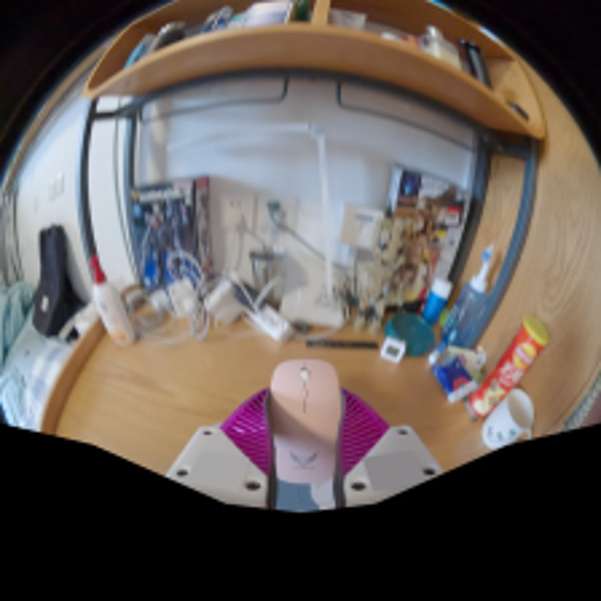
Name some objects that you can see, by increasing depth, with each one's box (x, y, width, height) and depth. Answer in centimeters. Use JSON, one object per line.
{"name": "white bottle with red cap", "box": [89, 255, 48, 91], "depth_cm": 34.4}
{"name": "blue snack package", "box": [432, 357, 46, 45], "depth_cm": 38.0}
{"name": "clear blue bottle", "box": [440, 244, 54, 105], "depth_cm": 42.3}
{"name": "small white digital thermometer", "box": [381, 338, 24, 24], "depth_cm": 45.6}
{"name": "white power strip", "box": [247, 306, 45, 35], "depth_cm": 48.2}
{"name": "blue bottle with white cap", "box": [421, 279, 30, 46], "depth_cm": 49.8}

